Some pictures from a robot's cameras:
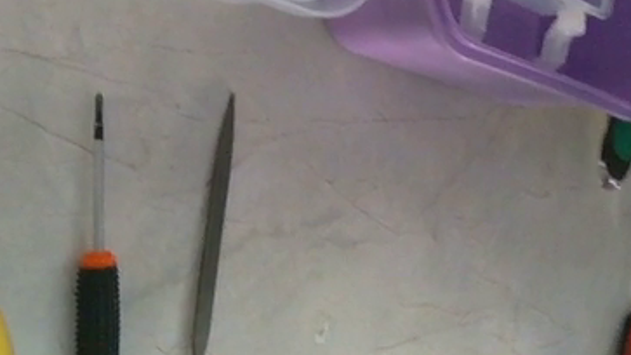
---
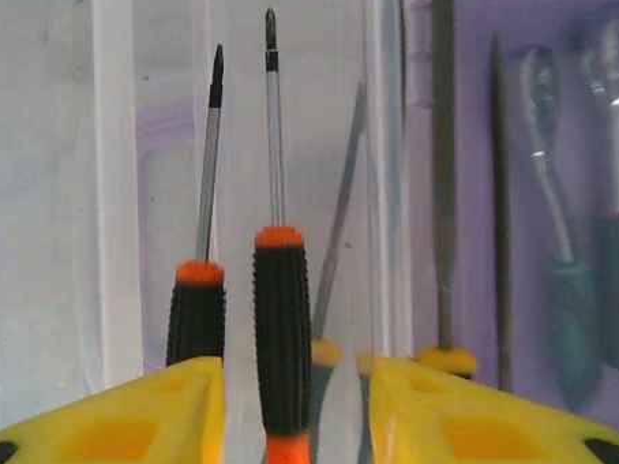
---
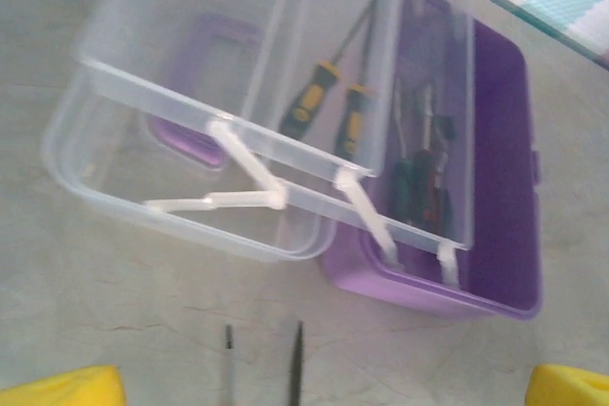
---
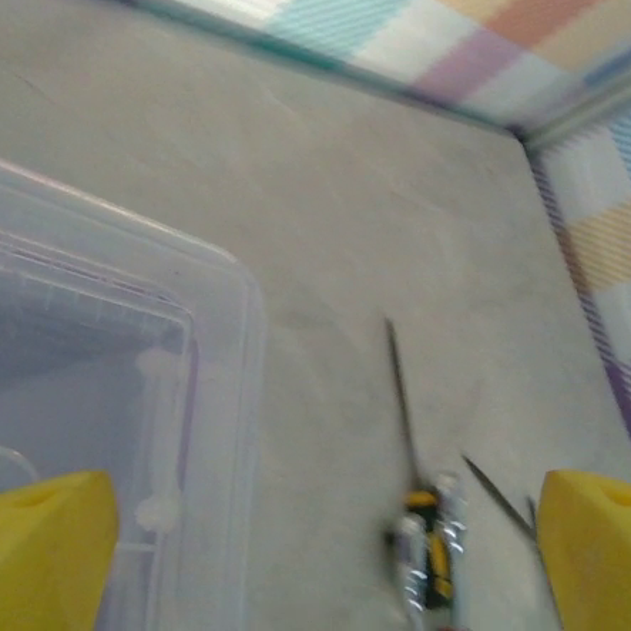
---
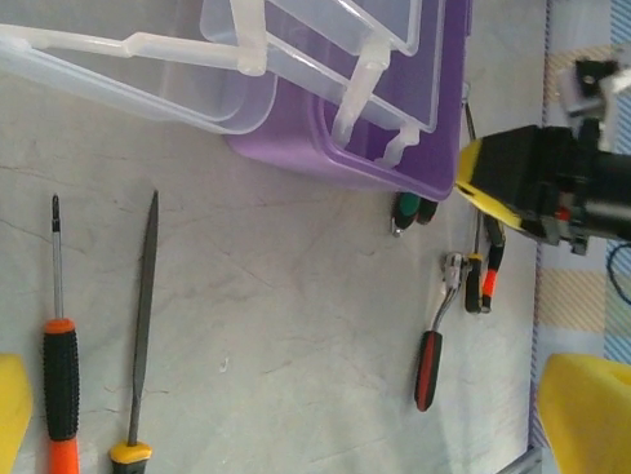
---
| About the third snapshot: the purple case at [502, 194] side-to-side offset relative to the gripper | 15.7 centimetres to the right. |
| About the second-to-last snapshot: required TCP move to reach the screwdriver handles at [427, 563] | 5.9 centimetres to the right, then 20.2 centimetres down, then 14.5 centimetres forward. |
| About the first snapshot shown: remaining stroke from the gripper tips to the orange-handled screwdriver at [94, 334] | 8.6 centimetres. |
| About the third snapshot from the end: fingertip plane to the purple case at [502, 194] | 26.1 centimetres. |
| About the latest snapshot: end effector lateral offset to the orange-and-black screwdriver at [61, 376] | 8.6 centimetres to the left. |
